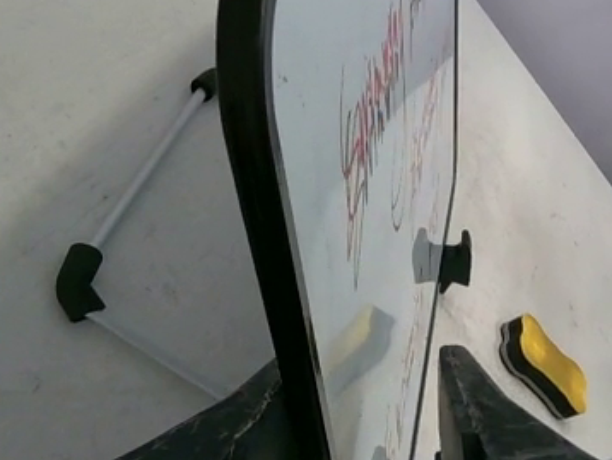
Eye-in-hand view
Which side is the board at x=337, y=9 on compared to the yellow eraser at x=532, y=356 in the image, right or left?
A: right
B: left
B

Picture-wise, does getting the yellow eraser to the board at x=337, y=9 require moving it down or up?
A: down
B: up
B

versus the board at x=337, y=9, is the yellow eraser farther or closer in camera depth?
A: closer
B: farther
B

